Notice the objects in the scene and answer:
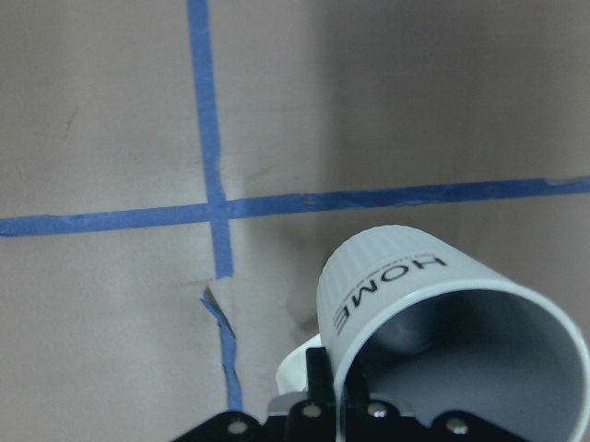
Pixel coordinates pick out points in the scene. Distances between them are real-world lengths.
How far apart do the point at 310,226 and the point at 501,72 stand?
0.124 m

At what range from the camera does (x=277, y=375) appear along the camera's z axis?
243 mm

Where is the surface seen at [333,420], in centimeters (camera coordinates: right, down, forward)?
(0.9, 5.1, 11.1)

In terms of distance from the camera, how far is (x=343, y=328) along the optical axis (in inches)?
5.78

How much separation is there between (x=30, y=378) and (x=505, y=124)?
0.295 metres

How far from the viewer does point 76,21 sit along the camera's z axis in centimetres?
20.5

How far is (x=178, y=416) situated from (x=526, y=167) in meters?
0.239

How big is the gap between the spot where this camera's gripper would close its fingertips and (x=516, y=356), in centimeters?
7.6

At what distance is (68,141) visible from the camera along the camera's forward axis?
21.7 centimetres

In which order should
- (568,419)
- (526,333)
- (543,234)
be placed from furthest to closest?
1. (543,234)
2. (526,333)
3. (568,419)

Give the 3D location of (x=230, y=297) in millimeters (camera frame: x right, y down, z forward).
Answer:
(-37, 42, 236)

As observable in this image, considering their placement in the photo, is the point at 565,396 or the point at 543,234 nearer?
the point at 565,396

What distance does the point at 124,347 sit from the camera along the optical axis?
24.0cm

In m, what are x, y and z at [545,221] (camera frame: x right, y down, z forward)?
(0.134, -0.001, 0.232)

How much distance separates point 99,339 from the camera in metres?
0.239

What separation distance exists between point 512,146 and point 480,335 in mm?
99

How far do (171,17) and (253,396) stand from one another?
208 millimetres

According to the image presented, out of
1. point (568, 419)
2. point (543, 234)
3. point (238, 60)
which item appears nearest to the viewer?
point (568, 419)

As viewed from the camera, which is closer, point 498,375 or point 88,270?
point 498,375

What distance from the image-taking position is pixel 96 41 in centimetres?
20.7

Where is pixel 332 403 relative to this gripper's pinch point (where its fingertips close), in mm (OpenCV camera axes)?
(-3, -7, -40)

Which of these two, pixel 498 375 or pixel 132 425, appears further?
pixel 132 425

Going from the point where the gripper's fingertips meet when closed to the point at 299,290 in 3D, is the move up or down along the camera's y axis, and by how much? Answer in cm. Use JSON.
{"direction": "up", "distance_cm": 2.0}

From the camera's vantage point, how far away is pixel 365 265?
0.172 m

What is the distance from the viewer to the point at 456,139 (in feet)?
0.727

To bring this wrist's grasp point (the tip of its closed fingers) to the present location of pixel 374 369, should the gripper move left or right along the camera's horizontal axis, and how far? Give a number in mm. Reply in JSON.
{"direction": "right", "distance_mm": 27}

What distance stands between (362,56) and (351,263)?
0.105 metres
